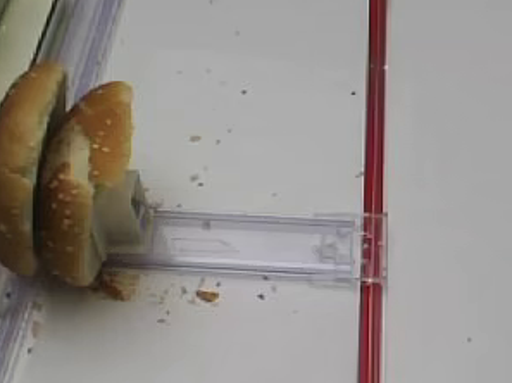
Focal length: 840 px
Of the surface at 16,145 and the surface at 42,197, the surface at 16,145 is higher.
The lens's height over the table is 13.2 in.
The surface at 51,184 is 3.0 in above the table.
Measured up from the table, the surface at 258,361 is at 0.0 in.
